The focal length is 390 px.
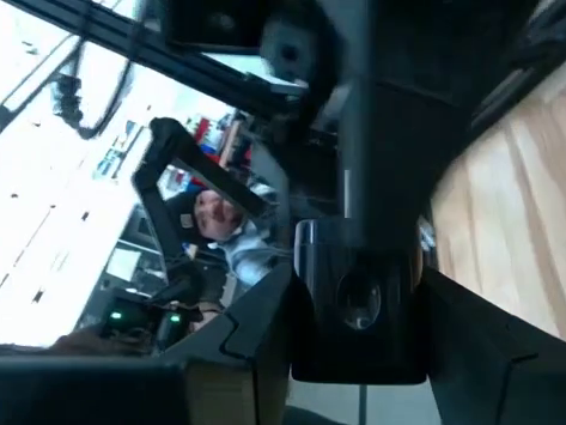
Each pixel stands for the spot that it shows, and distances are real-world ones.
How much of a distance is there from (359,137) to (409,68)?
0.020 metres

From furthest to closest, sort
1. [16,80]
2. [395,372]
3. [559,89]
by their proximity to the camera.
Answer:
[16,80] → [559,89] → [395,372]

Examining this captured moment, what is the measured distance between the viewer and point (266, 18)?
0.490 ft

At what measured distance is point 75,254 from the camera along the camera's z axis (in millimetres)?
3700

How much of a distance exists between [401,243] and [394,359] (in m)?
0.026

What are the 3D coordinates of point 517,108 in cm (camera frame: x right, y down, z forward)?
(27.5, -12.2, 42.9)

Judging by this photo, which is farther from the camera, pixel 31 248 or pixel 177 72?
pixel 31 248

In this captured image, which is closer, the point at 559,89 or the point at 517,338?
the point at 517,338

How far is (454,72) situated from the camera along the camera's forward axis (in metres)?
0.083

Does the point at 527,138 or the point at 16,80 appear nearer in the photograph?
the point at 527,138

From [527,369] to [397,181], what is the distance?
4.1 centimetres

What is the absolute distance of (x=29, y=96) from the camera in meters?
3.277

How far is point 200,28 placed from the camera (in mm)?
149

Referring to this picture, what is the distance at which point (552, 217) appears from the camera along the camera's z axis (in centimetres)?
33.6

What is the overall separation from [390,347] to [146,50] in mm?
481

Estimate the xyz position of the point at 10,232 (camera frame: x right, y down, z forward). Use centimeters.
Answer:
(-235.7, 17.7, 357.6)

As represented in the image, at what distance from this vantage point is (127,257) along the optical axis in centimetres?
373.6

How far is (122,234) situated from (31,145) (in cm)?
114.1

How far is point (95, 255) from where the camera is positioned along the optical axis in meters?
3.741

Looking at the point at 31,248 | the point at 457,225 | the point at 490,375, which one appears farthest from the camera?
the point at 31,248

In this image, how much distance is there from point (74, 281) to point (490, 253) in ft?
12.764

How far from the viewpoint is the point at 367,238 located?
0.261 feet

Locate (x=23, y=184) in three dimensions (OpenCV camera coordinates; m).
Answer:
(-2.314, -0.246, 3.682)
